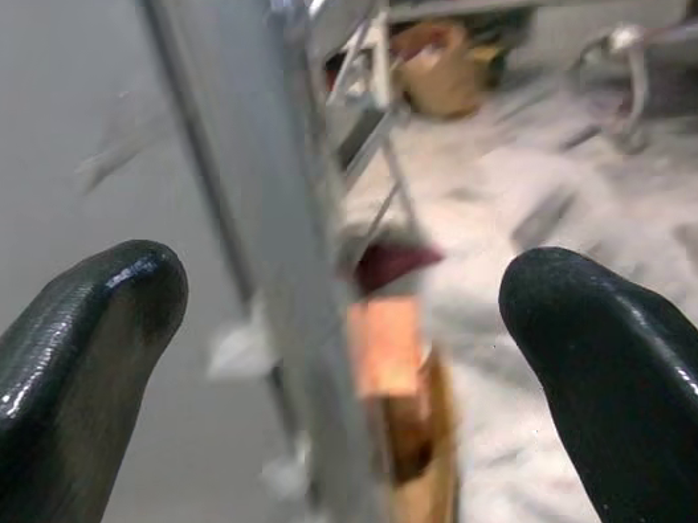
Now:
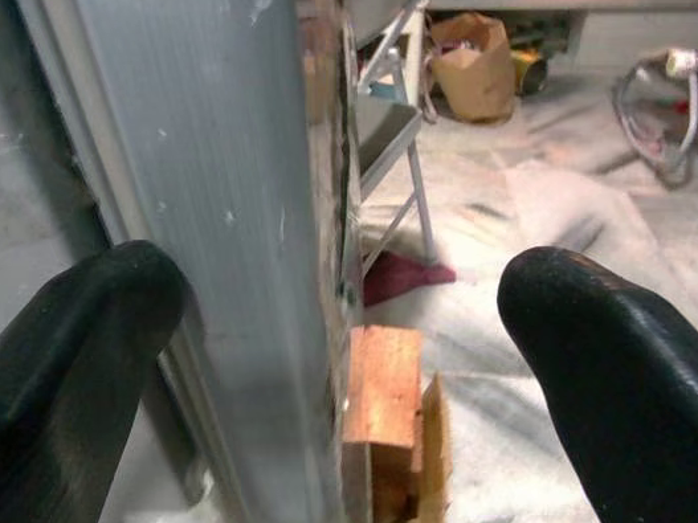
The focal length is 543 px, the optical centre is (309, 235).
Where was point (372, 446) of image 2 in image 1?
[383, 400]
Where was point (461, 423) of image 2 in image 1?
[462, 378]
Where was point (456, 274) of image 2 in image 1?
[443, 254]
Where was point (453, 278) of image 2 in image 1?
[441, 258]
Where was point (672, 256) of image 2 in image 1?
[637, 215]
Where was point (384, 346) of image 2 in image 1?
[382, 317]
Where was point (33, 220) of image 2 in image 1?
[170, 135]
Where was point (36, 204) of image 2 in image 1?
[172, 127]
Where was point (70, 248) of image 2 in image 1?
[185, 148]
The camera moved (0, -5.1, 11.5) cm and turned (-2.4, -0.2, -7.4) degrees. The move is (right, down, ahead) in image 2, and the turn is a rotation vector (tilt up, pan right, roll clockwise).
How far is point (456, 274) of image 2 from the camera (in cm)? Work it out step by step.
In image 1: (443, 254)
Lens distortion: small
Without the rotation = (443, 254) rotated by (2.4, 0.2, 7.4) degrees = (443, 249)
Disparity in y = 249 - 274 = -25 px
Pixels from centre = 249 - 235 = 14 px
Depth = (focal length × move down - pixels from centre × move ahead) / disparity = (543 × (-5.1) - 14 × 11.5) / (-25) = (-2769.3 - 161) / (-25) = -2930.3 / (-25) = 117.2 cm
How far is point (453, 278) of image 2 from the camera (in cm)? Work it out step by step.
In image 1: (441, 258)
Lens distortion: small
Without the rotation = (441, 258) rotated by (2.4, 0.2, 7.4) degrees = (440, 252)
Disparity in y = 252 - 278 = -26 px
Pixels from centre = 252 - 235 = 17 px
Depth = (focal length × move down - pixels from centre × move ahead) / disparity = (543 × (-5.1) - 17 × 11.5) / (-26) = (-2769.3 - 195.5) / (-26) = -2964.8 / (-26) = 114.0 cm
